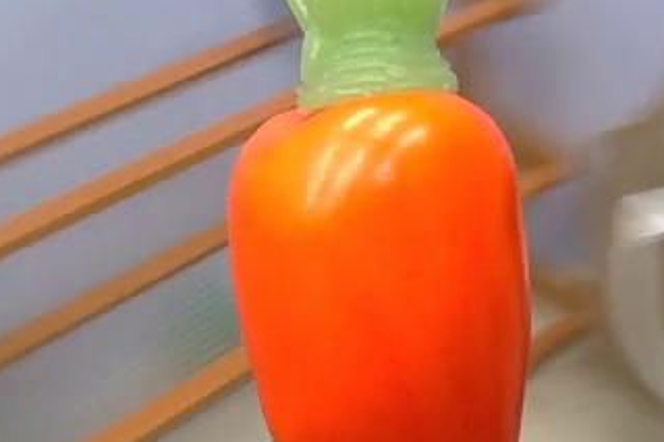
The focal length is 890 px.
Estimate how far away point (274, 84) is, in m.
0.65
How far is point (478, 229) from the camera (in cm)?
11.1
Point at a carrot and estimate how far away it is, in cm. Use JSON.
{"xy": [376, 225], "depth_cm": 10.6}
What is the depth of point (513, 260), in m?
0.12
